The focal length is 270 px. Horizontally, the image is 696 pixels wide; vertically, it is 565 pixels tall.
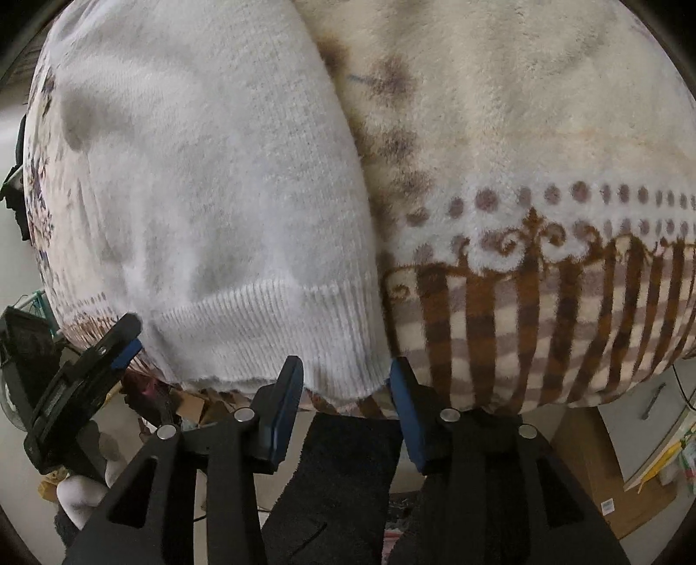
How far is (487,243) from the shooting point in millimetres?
103

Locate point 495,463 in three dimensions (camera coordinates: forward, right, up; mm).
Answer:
(59, 46, -51)

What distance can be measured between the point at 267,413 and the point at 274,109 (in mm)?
119

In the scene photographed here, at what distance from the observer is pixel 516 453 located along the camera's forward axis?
0.181ft

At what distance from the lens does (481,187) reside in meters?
0.093

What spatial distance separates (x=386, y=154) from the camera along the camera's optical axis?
0.322ft

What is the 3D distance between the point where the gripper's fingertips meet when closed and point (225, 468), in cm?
8.3

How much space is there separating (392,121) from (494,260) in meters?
0.076

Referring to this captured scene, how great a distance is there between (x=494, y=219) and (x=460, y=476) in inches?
3.86

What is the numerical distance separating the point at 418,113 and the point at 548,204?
0.224ft

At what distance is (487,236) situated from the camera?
0.102m

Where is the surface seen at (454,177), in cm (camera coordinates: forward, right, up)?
(9.5, 4.6, 4.9)

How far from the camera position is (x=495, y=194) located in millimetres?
92

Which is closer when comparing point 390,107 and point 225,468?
point 225,468

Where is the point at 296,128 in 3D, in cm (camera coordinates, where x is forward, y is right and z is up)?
(9.2, -1.9, 6.8)

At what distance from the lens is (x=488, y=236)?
10.2 centimetres

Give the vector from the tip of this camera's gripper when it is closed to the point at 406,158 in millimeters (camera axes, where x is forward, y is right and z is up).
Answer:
(-32, 25, 93)

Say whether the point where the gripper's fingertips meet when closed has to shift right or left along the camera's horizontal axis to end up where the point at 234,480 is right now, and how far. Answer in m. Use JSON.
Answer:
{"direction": "left", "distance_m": 0.028}

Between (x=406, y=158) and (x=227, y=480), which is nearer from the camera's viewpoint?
(x=227, y=480)

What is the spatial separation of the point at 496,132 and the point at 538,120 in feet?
0.077

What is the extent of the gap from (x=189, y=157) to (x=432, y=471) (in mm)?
178

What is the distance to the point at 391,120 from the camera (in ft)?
0.298

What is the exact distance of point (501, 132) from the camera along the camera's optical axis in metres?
0.080

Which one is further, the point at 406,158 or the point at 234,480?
the point at 406,158
